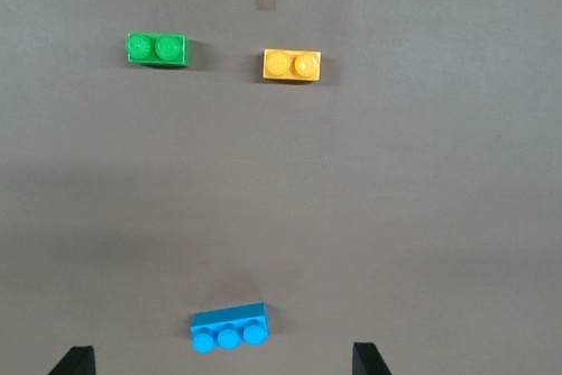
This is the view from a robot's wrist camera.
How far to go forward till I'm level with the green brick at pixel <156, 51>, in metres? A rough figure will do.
0.33 m
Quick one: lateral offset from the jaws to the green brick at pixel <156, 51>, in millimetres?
96 mm left
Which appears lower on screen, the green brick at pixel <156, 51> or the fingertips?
the fingertips
